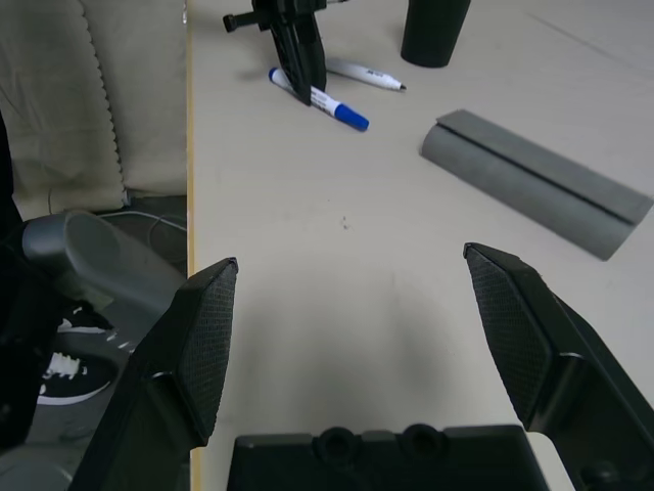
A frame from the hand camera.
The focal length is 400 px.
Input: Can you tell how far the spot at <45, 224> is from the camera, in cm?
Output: around 37 cm
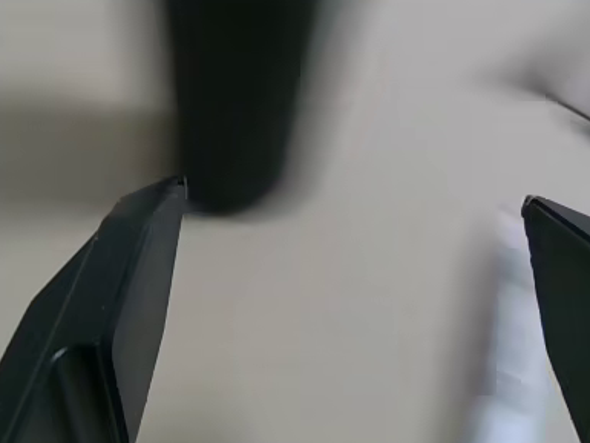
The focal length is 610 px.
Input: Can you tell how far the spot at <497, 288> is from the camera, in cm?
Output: around 25 cm
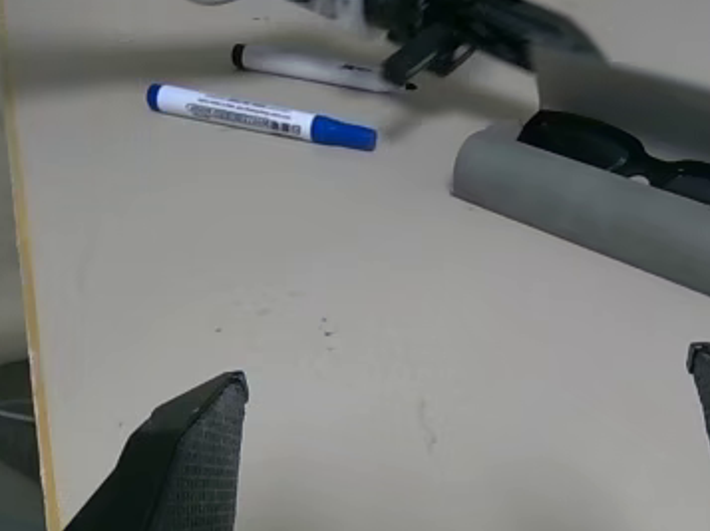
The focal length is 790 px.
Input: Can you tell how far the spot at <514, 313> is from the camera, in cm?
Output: around 29 cm
